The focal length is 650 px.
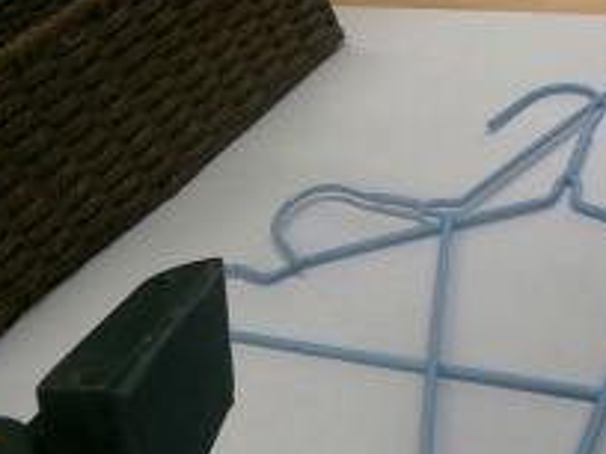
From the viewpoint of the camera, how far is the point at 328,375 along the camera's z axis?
273 mm

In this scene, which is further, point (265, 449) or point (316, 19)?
point (316, 19)

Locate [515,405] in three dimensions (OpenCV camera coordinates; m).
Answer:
(0.078, 0.066, 0.226)

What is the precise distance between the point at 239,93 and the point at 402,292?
0.701ft

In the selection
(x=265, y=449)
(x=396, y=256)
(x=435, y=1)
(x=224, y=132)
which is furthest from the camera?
(x=435, y=1)

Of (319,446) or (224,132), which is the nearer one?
(319,446)

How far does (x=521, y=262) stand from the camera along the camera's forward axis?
27.5 cm

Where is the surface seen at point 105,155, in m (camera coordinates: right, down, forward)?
(-0.112, -0.041, 0.399)

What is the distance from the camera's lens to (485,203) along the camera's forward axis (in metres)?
0.314

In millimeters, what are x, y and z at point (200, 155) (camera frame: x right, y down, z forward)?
(-64, -46, 436)

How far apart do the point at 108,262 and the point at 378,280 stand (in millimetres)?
178

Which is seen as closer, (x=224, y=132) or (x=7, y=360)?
(x=7, y=360)

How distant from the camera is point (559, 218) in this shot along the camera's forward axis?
0.937ft

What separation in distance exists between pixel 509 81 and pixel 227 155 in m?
0.188

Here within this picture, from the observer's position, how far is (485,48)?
1.381 feet

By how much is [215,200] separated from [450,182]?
0.487 ft

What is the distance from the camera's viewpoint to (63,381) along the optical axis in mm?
69

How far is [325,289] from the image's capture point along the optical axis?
31.2 centimetres

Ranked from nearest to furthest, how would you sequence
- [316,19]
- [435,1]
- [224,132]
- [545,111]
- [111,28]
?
[545,111]
[111,28]
[224,132]
[316,19]
[435,1]

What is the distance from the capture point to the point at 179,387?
8.0cm

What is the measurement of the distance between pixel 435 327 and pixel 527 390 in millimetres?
50

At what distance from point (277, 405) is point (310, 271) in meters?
0.077

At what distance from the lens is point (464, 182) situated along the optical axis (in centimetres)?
33.1
